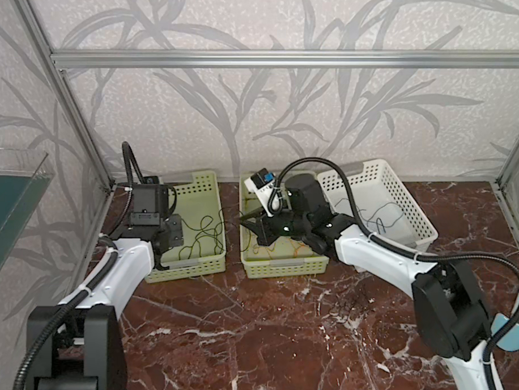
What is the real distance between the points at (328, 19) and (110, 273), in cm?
70.7
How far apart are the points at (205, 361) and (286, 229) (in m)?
0.340
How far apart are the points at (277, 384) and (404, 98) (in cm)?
75.9
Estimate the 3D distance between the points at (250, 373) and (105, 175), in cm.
73.5
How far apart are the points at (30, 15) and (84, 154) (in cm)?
37.6
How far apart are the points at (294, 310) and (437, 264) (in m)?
0.444
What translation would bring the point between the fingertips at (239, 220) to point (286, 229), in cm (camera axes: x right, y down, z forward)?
10.6, 1.7, -9.4
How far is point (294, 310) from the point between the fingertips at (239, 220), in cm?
24.7
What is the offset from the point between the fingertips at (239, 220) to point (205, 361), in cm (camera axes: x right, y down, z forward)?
-6.9, 30.2, -3.2
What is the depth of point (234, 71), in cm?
101.7
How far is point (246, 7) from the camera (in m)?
0.902
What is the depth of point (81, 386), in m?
0.465
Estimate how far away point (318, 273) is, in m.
1.028
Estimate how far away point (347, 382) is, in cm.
86.8
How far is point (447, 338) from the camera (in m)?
0.567
